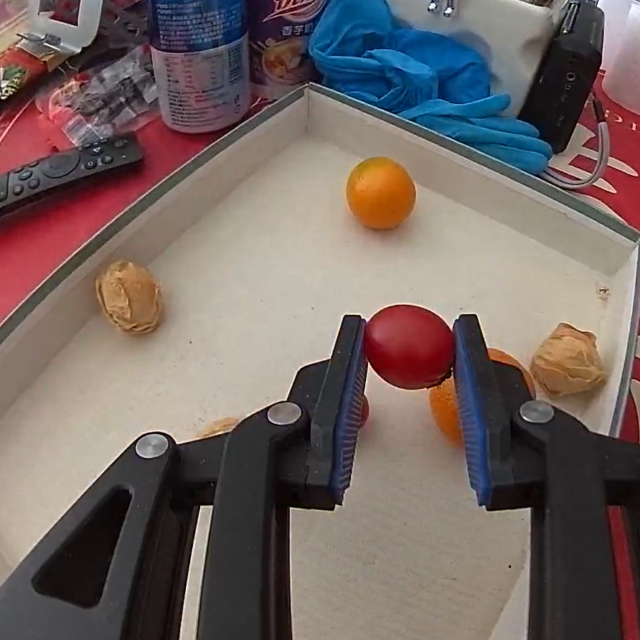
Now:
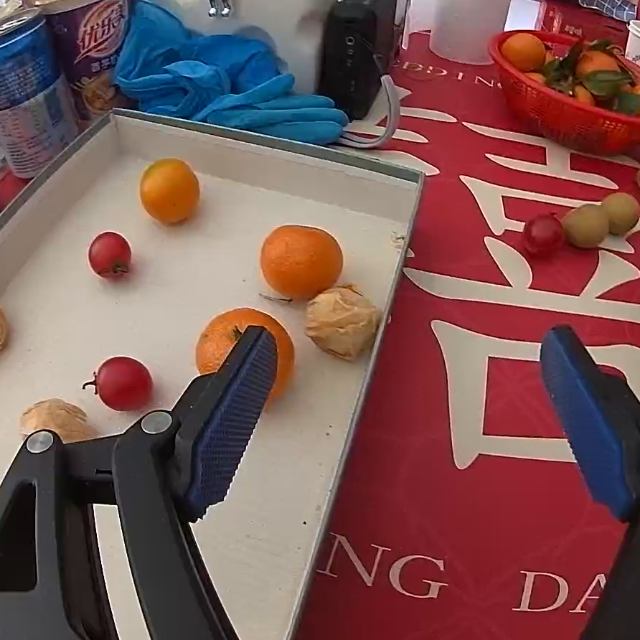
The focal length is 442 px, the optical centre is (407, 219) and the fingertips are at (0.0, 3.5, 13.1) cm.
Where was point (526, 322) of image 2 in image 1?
out of view
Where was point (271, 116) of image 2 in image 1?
[487, 135]
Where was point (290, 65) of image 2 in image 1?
[506, 85]
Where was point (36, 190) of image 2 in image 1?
[216, 155]
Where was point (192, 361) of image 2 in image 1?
[422, 394]
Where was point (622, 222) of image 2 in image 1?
out of view
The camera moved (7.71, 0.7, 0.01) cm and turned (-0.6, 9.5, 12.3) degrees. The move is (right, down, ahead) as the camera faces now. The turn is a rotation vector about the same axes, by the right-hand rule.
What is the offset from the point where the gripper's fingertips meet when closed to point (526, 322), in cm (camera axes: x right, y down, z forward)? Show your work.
Match in image 1: out of view, so can't triangulate
Estimated depth ≈ 20.4 cm
Right of the camera ≈ 5.8 cm
Down from the camera ≈ 5.0 cm
From the fingertips = (right, down, depth) - fingertips = (5.8, 5.0, 20.4) - (0.0, 3.5, 13.1) = (5.8, 1.5, 7.3) cm
Between the fingers? no
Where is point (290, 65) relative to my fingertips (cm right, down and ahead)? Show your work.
Match in image 1: (506, 85)
Lens distortion: too large to triangulate
Estimated depth ≈ 29.0 cm
Right of the camera ≈ -8.2 cm
Down from the camera ≈ -10.8 cm
From the fingertips = (right, down, depth) - fingertips = (-8.2, -10.8, 29.0) - (0.0, 3.5, 13.1) = (-8.2, -14.3, 15.9) cm
Between the fingers? no
